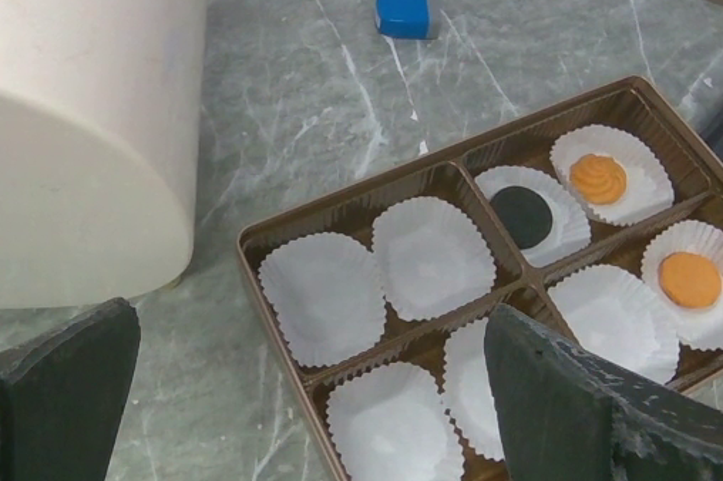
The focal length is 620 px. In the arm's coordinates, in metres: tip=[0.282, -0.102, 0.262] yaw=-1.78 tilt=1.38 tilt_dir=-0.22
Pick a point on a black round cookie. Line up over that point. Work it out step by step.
Black round cookie: pixel (523, 209)
Spot straight below the gripper: (294, 463)
Error right in the image ≈ 0.156 m
Error up in the image ≈ 0.171 m
Image right, in the arm's axes = (cos(yaw), sin(yaw)) = (cos(-1.78), sin(-1.78)) = (-0.208, -0.978)
Image up, in the arm's axes = (-sin(yaw), cos(yaw)) = (0.978, -0.208)
Move = error right × image right + error up × image up = 0.156 × (-0.208, -0.978) + 0.171 × (0.978, -0.208) = (0.135, -0.188) m
Target = tip + move = (0.282, -0.102) + (0.135, -0.188) = (0.417, -0.290) m
Length of the move = √(0.135² + (-0.188)²) = 0.231 m
Already lined up (within 0.02 m)? 0.231 ≥ 0.02, so no
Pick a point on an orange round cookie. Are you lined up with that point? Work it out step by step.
Orange round cookie: pixel (689, 278)
Spot straight below the gripper: (294, 463)
Error right in the image ≈ 0.266 m
Error up in the image ≈ 0.122 m
Image right, in the arm's axes = (cos(yaw), sin(yaw)) = (cos(-1.78), sin(-1.78)) = (-0.208, -0.978)
Image up, in the arm's axes = (-sin(yaw), cos(yaw)) = (0.978, -0.208)
Move = error right × image right + error up × image up = 0.266 × (-0.208, -0.978) + 0.122 × (0.978, -0.208) = (0.064, -0.286) m
Target = tip + move = (0.282, -0.102) + (0.064, -0.286) = (0.346, -0.388) m
Length of the move = √(0.064² + (-0.286)²) = 0.293 m
Lined up (within 0.02 m)? 0.293 ≥ 0.02, so no
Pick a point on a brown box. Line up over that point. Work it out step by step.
Brown box: pixel (622, 106)
Spot straight below the gripper: (294, 463)
Error right in the image ≈ 0.232 m
Error up in the image ≈ 0.248 m
Image right, in the arm's axes = (cos(yaw), sin(yaw)) = (cos(-1.78), sin(-1.78)) = (-0.208, -0.978)
Image up, in the arm's axes = (-sin(yaw), cos(yaw)) = (0.978, -0.208)
Move = error right × image right + error up × image up = 0.232 × (-0.208, -0.978) + 0.248 × (0.978, -0.208) = (0.194, -0.278) m
Target = tip + move = (0.282, -0.102) + (0.194, -0.278) = (0.476, -0.380) m
Length of the move = √(0.194² + (-0.278)²) = 0.339 m
Already lined up (within 0.02 m)? 0.339 ≥ 0.02, so no
